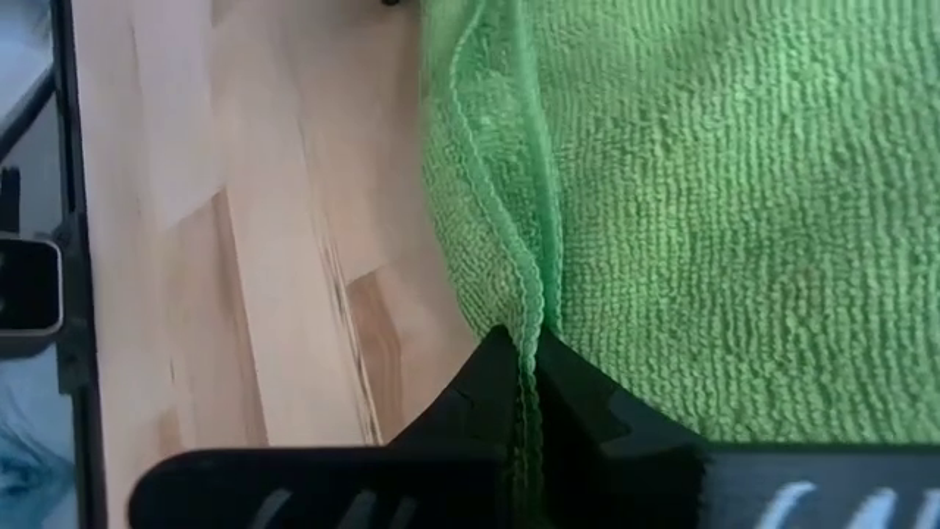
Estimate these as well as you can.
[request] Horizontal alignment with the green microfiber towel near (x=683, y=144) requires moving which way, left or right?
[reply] Right.
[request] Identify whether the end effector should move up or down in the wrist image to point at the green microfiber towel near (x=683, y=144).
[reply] Up.
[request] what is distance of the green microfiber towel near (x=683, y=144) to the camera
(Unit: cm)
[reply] 9.4 centimeters.
